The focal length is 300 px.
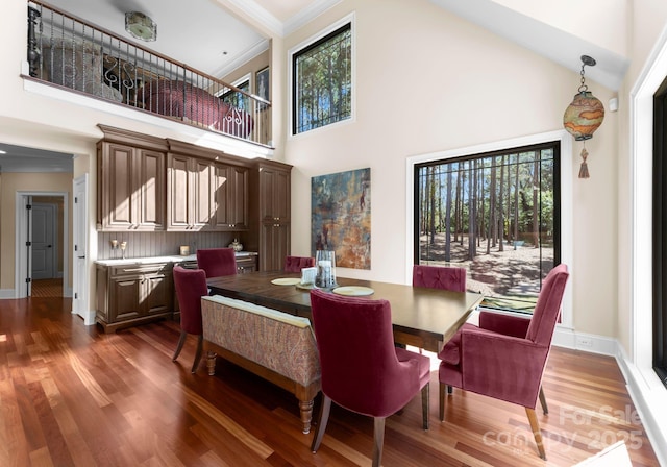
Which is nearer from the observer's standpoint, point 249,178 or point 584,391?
point 584,391

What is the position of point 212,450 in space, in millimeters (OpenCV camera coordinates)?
(-705, 1262, 1754)

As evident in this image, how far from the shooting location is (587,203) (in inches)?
123

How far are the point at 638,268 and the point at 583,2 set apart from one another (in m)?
2.27

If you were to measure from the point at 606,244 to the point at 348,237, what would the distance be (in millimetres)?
3193

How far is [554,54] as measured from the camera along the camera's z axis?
121 inches

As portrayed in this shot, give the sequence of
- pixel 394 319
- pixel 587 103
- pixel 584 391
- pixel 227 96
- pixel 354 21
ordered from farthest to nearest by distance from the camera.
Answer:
pixel 227 96 > pixel 354 21 > pixel 587 103 > pixel 584 391 > pixel 394 319

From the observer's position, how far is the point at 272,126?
6090 mm

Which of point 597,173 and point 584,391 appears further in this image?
point 597,173

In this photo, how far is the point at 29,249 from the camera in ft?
19.9

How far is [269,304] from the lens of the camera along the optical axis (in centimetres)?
257

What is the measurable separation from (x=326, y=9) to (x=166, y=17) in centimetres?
294

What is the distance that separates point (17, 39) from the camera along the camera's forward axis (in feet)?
11.0

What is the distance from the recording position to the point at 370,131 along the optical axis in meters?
4.80

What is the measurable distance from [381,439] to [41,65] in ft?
17.6

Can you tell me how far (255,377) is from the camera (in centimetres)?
264

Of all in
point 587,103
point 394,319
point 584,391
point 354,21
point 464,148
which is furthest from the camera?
point 354,21

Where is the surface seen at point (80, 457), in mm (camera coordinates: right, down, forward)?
(-1429, 1264, 1707)

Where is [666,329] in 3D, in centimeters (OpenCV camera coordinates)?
(247, 72, 224)

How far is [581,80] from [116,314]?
5996 mm

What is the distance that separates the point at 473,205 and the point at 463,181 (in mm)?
348

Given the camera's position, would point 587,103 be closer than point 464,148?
Yes

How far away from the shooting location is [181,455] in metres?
1.72
